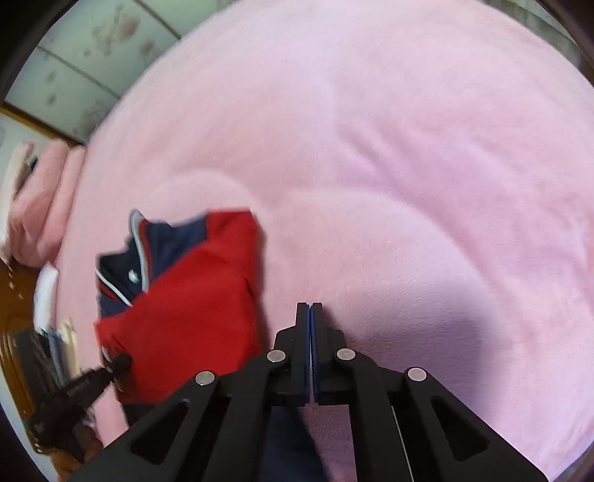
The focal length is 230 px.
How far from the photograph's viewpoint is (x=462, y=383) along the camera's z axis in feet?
0.343

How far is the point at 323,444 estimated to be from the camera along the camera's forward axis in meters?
0.122

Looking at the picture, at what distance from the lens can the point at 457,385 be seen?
10.5 cm

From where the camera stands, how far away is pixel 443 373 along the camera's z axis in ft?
0.367

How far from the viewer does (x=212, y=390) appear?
0.198ft

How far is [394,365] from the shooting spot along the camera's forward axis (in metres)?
0.125

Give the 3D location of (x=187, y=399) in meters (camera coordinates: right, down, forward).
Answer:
(-0.038, 0.048, 0.054)

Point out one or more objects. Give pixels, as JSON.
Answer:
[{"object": "pink blanket", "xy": [408, 166]}, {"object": "jacket", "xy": [193, 312]}]

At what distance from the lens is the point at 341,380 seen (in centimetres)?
7.1

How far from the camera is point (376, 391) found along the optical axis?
5.9 cm
